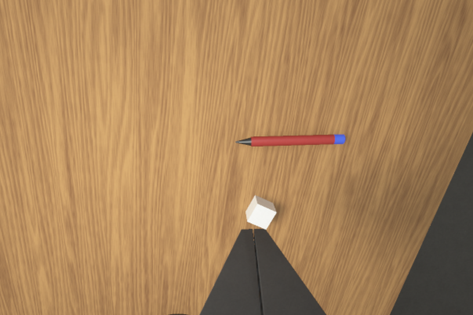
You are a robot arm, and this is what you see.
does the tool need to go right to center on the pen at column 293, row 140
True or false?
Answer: True.
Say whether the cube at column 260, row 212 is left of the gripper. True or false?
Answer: False.
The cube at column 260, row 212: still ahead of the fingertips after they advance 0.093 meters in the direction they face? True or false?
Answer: True.
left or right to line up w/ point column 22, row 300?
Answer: left
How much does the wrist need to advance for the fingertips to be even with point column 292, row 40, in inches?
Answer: 6
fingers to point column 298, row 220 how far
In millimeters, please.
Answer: 181
